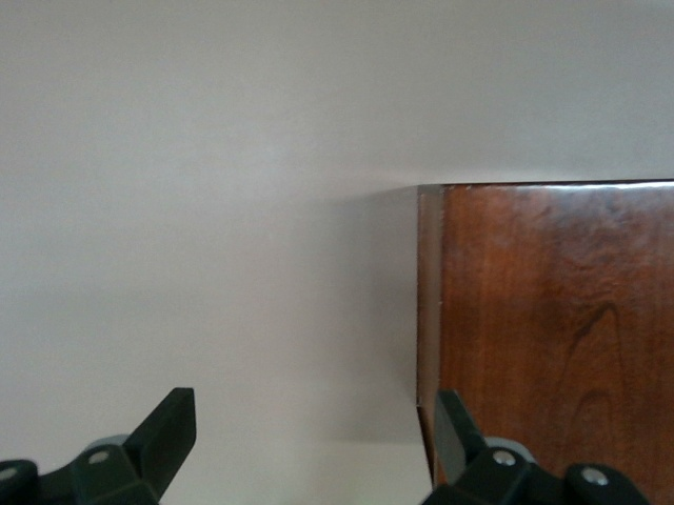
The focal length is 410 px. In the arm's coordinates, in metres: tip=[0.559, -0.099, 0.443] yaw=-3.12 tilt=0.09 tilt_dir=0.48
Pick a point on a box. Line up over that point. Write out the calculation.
Box: pixel (557, 337)
Going straight down, the gripper lands at: (359, 259)
Gap right in the picture ~ 0.199 m
Gap up in the picture ~ -0.047 m
Picture right, in the arm's axes = (cos(yaw), sin(yaw)) = (cos(-3.12), sin(-3.12)) = (-1.000, -0.022)
Picture up, in the arm's axes = (-sin(yaw), cos(yaw)) = (0.022, -1.000)
Move = gap right * picture right + gap up * picture up = 0.199 * (-1.000, -0.022) + (-0.047) * (0.022, -1.000) = (-0.200, 0.043) m
New position = tip + move = (0.559, -0.099) + (-0.200, 0.043) = (0.359, -0.056) m
Length of the move = sqrt((-0.200)**2 + 0.043**2) = 0.205 m
Lined up to begin with (within 0.02 m)? 0.205 >= 0.02, so no
